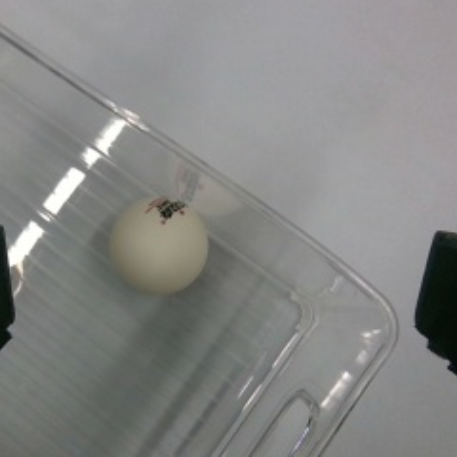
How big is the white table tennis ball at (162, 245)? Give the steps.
Actual span ≈ 4.0 cm
Opposite edges: (111, 245), (206, 245)
Apparent span = 206 − 111 = 95 px
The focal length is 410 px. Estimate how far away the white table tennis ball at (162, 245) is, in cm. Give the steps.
Depth = focal length × actual span / apparent span = 410 × 4.0 / 95 = 17.3 cm
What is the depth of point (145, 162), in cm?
20.0
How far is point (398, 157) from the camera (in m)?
0.20
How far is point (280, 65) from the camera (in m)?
0.20
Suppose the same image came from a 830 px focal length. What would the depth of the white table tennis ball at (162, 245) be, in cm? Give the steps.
Depth = focal length × actual span / apparent span = 830 × 4.0 / 95 = 34.9 cm
